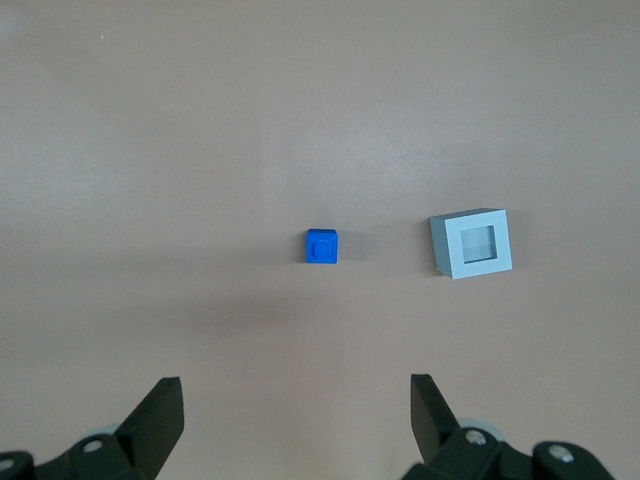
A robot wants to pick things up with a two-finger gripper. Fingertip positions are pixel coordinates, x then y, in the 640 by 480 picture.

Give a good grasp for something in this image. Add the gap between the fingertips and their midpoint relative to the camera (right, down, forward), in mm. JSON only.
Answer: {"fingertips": [[301, 246], [343, 246]], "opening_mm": 66, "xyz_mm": [-3, 9, 597]}

